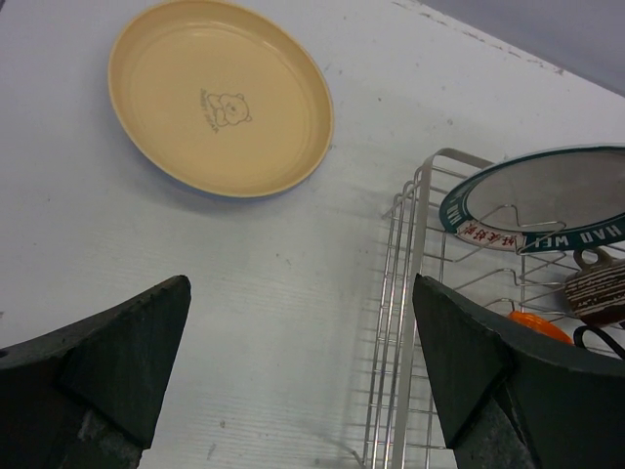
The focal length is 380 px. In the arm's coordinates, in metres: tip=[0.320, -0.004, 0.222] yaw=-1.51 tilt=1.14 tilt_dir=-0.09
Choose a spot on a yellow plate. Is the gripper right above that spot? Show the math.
Yellow plate: pixel (220, 98)
Going straight down, the gripper lands at: (233, 324)
Gap right in the picture ~ -0.028 m
Gap up in the picture ~ 0.203 m
Picture right, in the arm's axes = (cos(yaw), sin(yaw)) = (cos(-1.51), sin(-1.51)) = (0.061, -0.998)
Picture up, in the arm's axes = (-sin(yaw), cos(yaw)) = (0.998, 0.061)
Move = gap right * picture right + gap up * picture up = -0.028 * (0.061, -0.998) + 0.203 * (0.998, 0.061) = (0.201, 0.040) m
Goal = tip + move = (0.320, -0.004) + (0.201, 0.040) = (0.521, 0.036) m
Distance to move = sqrt(0.201**2 + 0.040**2) = 0.205 m
Lined up (within 0.02 m)? 0.205 >= 0.02, so no
